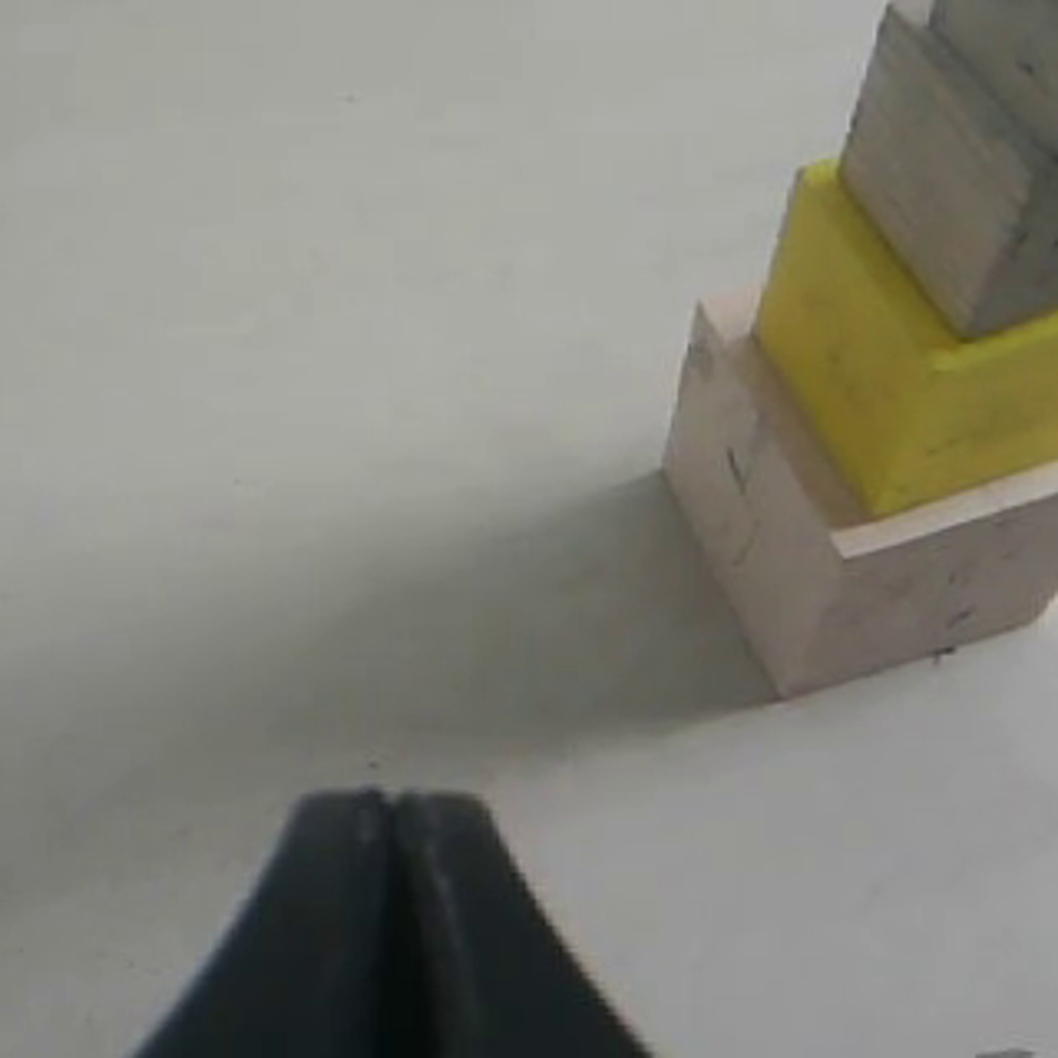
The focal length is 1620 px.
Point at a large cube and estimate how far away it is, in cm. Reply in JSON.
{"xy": [838, 596], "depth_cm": 38.8}
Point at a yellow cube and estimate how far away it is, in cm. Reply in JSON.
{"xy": [927, 414], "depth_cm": 34.2}
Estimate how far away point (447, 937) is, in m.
0.09
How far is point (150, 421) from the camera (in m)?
0.49
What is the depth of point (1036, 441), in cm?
37.1
